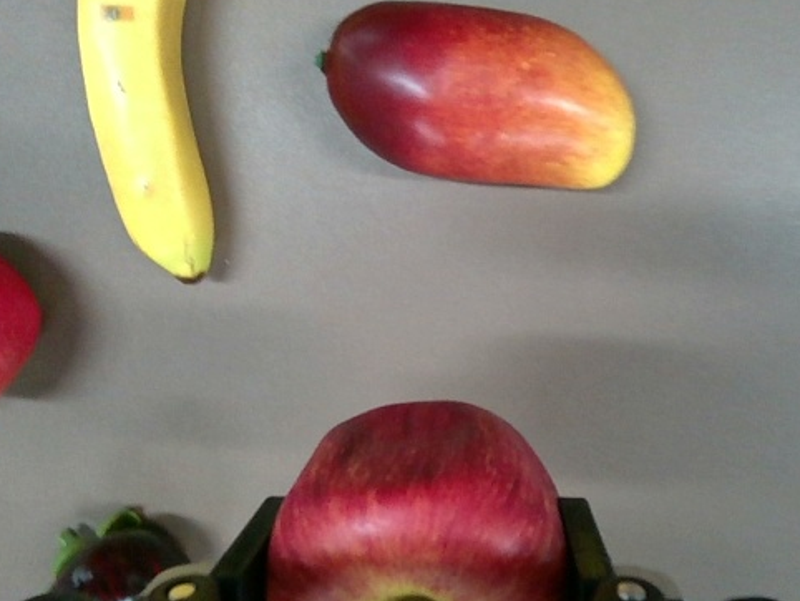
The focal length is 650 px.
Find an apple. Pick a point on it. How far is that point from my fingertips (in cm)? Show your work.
Where the fingertips would meet: pixel (424, 547), depth ≈ 16.4 cm
Apple: pixel (417, 550), depth ≈ 12.0 cm
Forward = object depth - fingertip depth = 12.0 - 16.4 = -4.4 cm
Right of the fingertips ≈ 0.1 cm
Down from the fingertips ≈ -1.6 cm
Straight-line distance = sqrt(forward^2 + right^2 + down^2) = sqrt((-4.4)^2 + 0.1^2 + (-1.6)^2) = 4.7 cm
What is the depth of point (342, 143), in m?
0.283
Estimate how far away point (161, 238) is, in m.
0.262
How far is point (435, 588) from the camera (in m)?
0.121
